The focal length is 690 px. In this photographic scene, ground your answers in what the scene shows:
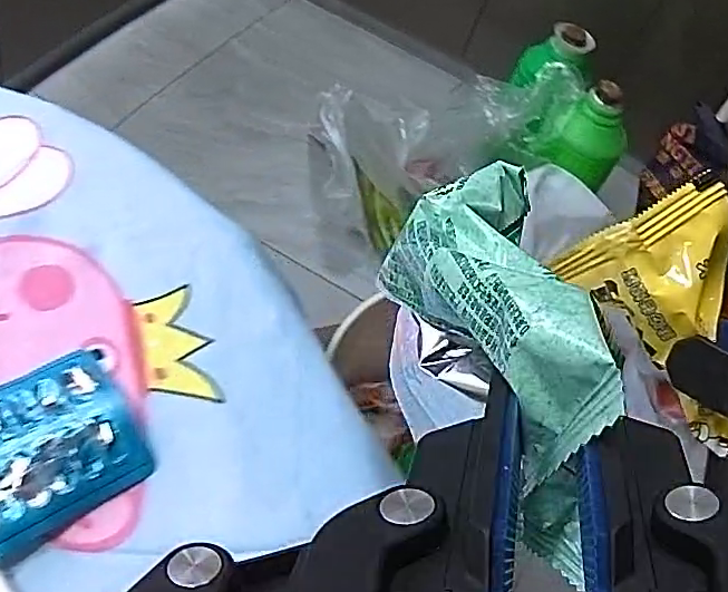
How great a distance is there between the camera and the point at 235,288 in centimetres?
33.5

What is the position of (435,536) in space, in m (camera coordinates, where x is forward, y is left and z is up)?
(0.081, -0.008, -0.030)

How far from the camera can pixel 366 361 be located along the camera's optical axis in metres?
0.520

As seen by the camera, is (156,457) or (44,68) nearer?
(156,457)

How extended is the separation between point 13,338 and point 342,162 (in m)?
0.710

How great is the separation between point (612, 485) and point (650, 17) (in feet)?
4.084

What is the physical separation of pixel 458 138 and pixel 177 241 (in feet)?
2.376

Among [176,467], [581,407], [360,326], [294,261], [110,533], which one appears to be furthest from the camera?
[294,261]

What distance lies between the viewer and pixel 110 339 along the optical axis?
306mm

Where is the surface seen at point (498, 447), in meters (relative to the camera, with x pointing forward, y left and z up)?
(0.098, -0.019, -0.022)

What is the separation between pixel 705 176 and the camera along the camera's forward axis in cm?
91.5

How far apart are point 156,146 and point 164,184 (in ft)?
2.725

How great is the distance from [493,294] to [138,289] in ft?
0.806

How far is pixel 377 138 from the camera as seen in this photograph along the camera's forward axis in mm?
1037

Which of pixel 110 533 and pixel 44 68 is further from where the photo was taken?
pixel 44 68

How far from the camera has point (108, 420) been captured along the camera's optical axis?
0.898 ft

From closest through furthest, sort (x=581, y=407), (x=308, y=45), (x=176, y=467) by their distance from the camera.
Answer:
1. (x=581, y=407)
2. (x=176, y=467)
3. (x=308, y=45)

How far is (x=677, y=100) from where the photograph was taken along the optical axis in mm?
1189

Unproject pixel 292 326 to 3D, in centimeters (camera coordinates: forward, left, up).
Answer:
(33.2, 3.5, -1.5)

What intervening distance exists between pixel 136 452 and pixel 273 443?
6.1 centimetres

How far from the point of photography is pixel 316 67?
133.8 centimetres

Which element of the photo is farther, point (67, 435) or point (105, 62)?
point (105, 62)

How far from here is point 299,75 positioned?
1.318 metres
